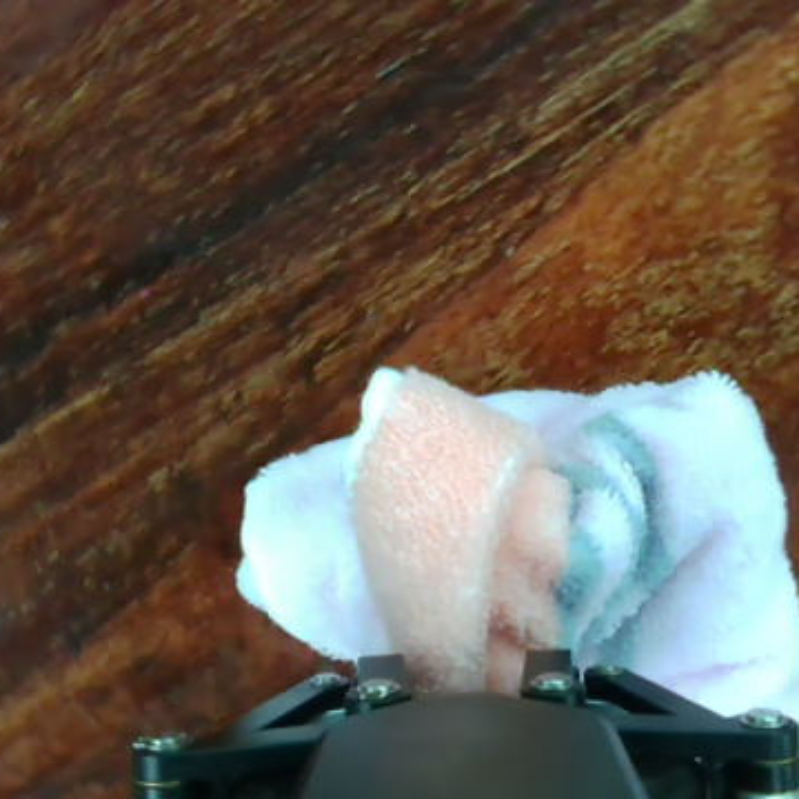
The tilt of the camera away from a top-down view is 2°.
